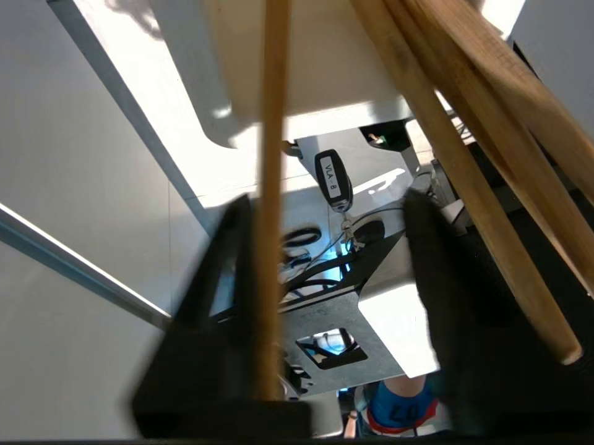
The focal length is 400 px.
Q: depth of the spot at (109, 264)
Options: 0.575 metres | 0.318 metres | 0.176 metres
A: 0.575 metres
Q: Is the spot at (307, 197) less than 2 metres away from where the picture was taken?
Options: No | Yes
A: Yes
